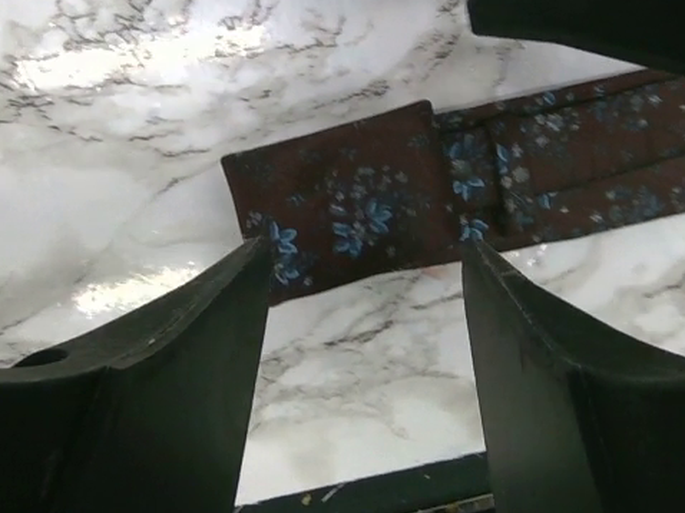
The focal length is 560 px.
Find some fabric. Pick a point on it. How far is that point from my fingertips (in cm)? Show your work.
Where the fingertips would meet: pixel (363, 254), depth ≈ 14.9 cm
Fabric: pixel (379, 194), depth ≈ 18.1 cm
Forward = object depth − fingertip depth = 18.1 − 14.9 = 3.2 cm
Right of the fingertips ≈ 0.4 cm
Down from the fingertips ≈ -1.5 cm
Distance = √(forward² + right² + down²) = √(3.2² + 0.4² + (-1.5)²) = 3.6 cm
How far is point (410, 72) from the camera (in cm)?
23.0
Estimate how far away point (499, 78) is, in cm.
23.7
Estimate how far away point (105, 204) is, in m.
0.216
